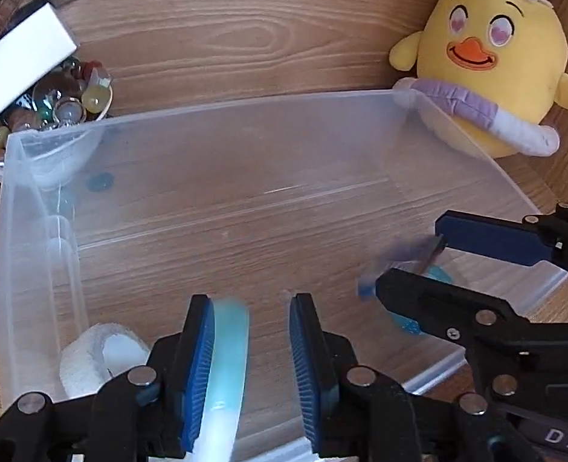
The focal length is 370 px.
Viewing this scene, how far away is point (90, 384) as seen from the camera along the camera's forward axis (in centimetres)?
10.8

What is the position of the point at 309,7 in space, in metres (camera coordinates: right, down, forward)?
(0.026, -0.194, 0.283)

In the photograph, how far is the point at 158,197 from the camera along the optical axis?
0.736ft

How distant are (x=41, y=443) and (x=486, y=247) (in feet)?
0.580

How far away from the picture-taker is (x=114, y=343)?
0.121 metres

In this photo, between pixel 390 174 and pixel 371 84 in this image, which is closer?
pixel 390 174

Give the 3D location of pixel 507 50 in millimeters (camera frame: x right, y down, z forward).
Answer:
(188, -144, 240)

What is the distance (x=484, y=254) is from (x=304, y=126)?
0.414ft

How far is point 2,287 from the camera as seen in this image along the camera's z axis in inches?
3.68

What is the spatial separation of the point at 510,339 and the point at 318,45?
1.008 ft

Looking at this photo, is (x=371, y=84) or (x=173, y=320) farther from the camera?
(x=371, y=84)

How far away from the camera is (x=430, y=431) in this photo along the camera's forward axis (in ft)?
0.218

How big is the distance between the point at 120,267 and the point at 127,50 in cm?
16.8

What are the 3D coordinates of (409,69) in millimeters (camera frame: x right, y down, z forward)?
(134, -166, 347)

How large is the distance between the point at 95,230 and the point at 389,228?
192mm

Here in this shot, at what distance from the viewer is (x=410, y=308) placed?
130 mm

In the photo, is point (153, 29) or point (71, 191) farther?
point (153, 29)

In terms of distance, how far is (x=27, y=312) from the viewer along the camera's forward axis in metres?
0.110

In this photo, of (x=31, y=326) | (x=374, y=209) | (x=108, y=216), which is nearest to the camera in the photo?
(x=31, y=326)

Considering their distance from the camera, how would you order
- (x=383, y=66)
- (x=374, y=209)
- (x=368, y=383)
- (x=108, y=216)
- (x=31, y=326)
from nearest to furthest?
(x=368, y=383)
(x=31, y=326)
(x=108, y=216)
(x=374, y=209)
(x=383, y=66)

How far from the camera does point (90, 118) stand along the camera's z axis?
0.196 meters

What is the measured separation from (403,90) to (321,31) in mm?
122

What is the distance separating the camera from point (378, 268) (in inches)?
9.00
